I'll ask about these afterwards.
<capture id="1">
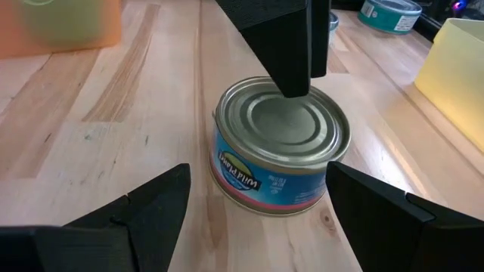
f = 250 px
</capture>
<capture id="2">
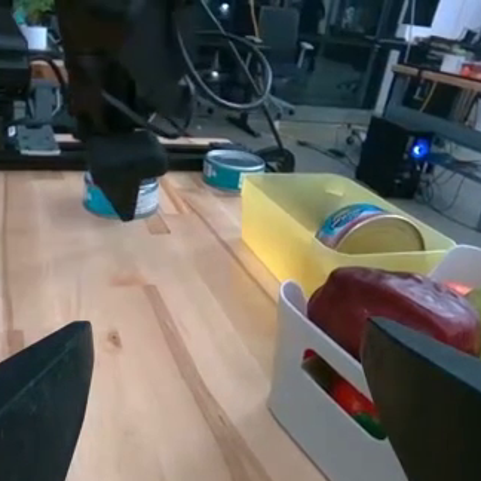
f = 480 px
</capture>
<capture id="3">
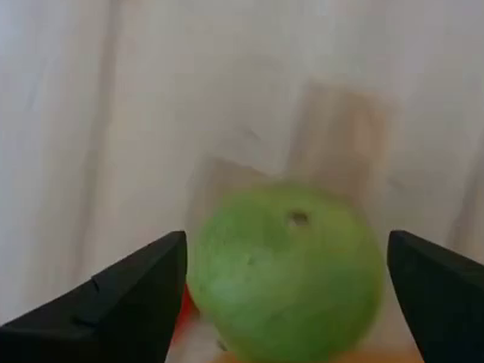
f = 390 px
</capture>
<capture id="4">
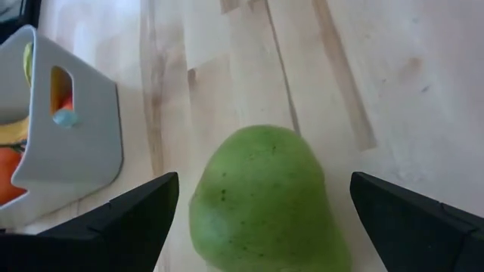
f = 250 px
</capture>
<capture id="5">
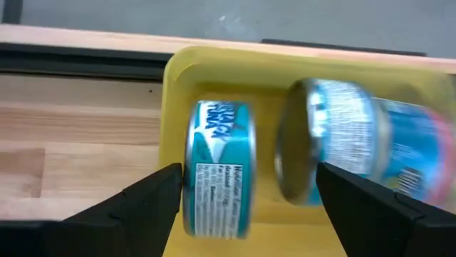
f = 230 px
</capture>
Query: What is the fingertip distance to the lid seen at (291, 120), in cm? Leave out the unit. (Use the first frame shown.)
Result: 4.5
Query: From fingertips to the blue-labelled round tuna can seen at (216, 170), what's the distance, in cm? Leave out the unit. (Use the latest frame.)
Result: 1.6
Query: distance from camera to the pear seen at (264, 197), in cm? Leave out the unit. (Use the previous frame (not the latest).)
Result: 10.5
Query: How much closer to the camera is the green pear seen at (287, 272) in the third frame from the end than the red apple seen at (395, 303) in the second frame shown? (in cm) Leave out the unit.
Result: 8.8
